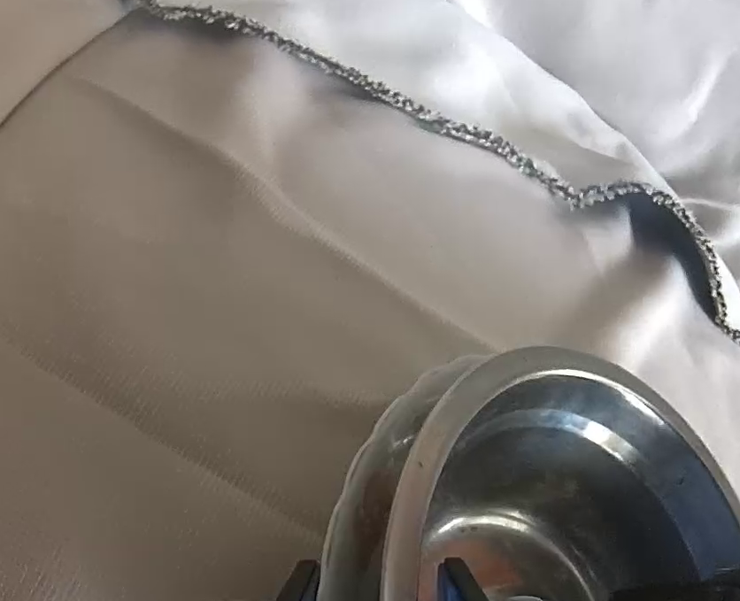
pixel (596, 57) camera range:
42 centimetres.
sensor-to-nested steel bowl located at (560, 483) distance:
19 centimetres.
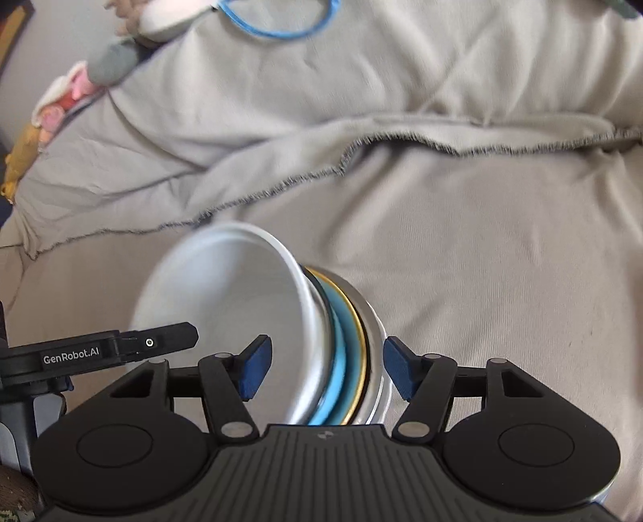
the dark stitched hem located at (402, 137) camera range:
34 centimetres.
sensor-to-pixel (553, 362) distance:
18 centimetres.
